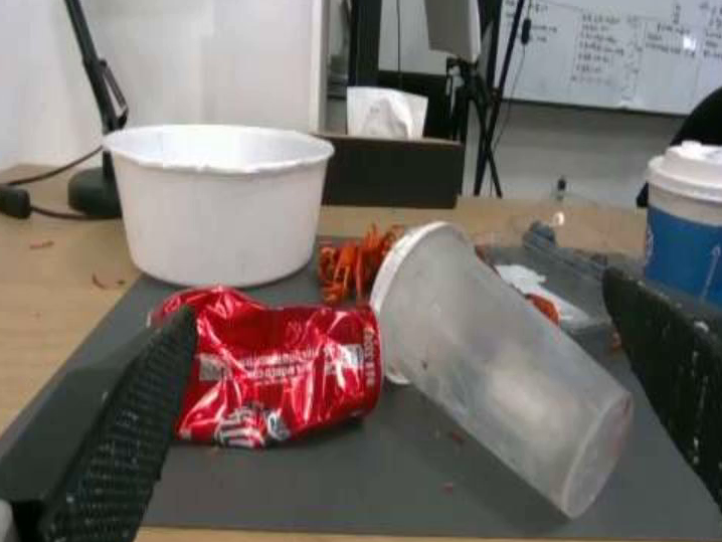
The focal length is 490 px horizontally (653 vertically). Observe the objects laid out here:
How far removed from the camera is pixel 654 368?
0.327 feet

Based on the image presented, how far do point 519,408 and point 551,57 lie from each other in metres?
2.57

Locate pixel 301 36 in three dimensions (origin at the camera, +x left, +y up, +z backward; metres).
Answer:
(0.090, 0.264, -0.729)

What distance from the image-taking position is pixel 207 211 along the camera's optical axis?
1.338 feet

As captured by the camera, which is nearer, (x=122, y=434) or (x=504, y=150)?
(x=122, y=434)

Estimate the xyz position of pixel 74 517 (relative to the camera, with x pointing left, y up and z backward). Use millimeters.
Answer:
(41, -27, -70)

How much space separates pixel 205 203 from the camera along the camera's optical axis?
405 mm

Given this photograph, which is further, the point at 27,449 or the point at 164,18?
the point at 164,18

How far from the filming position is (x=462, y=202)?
2.619ft

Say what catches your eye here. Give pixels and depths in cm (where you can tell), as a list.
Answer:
- white bowl [221,201]: 40.7 cm
- upright blue-white paper cup [707,220]: 33.9 cm
- clear plastic cup [496,370]
- crushed red can [276,382]: 27.8 cm

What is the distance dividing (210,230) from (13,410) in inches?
6.82

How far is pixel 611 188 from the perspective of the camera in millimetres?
2885

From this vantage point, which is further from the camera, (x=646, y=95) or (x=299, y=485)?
(x=646, y=95)

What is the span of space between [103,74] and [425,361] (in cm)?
58.3

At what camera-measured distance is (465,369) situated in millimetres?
266

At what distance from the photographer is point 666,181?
1.160ft

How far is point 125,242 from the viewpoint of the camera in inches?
21.11

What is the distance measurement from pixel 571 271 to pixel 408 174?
11.17 inches
